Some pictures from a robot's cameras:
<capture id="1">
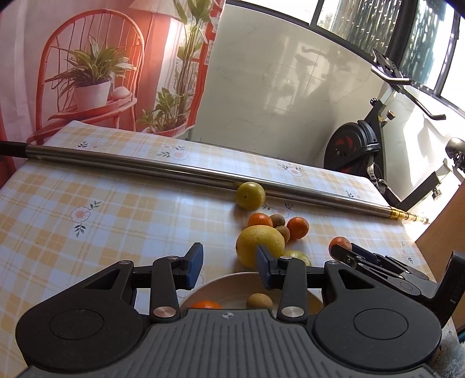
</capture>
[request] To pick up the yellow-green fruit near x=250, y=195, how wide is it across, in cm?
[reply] Roughly 4.6 cm.
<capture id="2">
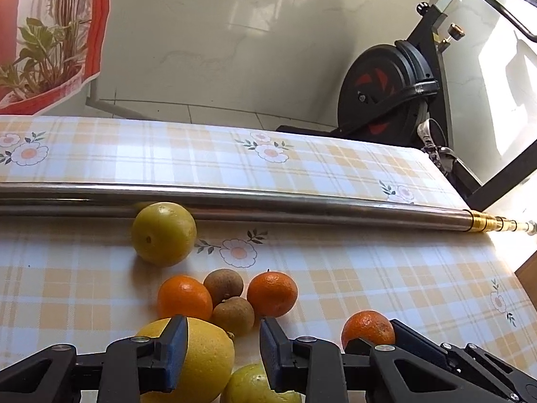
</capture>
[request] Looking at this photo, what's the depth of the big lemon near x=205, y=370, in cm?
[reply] Roughly 17.6 cm.
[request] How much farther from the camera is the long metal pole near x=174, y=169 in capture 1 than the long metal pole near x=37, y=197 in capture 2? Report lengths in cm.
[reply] 9.6 cm.
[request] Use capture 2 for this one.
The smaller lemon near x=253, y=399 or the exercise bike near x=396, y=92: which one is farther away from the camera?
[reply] The exercise bike.
